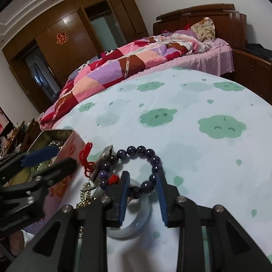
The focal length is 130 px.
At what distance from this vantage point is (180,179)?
13.0 centimetres

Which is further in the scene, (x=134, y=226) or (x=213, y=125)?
(x=213, y=125)

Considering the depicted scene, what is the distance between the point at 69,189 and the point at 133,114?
17.8 centimetres

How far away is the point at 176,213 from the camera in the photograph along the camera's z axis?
0.067m

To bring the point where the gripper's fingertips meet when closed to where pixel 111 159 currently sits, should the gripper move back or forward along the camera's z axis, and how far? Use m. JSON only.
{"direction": "forward", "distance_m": 0.045}

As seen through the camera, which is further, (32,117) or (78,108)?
(32,117)

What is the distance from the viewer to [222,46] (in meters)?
0.876

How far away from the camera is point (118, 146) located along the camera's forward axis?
0.668ft

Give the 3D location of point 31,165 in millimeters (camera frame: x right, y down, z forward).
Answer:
(-137, 36, 123)

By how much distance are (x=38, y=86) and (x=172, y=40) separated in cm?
389.0

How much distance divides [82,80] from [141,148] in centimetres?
91.1

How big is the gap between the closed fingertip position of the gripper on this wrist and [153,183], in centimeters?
1.3

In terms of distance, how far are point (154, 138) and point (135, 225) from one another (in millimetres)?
121

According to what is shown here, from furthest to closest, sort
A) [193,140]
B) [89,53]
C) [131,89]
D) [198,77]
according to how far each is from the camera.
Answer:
[89,53] → [131,89] → [198,77] → [193,140]

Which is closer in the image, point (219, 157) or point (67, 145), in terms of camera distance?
point (219, 157)

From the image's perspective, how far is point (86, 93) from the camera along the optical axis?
32.02 inches

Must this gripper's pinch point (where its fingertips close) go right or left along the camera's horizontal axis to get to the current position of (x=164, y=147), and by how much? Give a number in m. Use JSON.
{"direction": "right", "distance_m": 0.033}

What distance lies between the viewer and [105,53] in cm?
178.5

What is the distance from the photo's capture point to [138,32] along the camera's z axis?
2532mm

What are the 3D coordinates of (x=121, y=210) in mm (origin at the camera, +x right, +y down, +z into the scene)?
(-10, 47, 71)

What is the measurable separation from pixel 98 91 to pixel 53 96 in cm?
408.6

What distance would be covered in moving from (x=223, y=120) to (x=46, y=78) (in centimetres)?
520.7

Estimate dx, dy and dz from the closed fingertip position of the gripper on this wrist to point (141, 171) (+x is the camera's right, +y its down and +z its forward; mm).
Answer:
(1, 1, 30)

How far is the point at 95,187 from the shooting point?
0.159 m

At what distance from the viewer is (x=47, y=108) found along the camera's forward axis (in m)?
3.105

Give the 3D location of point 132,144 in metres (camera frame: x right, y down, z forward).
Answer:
(-0.006, 0.013, 0.195)

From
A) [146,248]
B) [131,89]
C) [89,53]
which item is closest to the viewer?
[146,248]
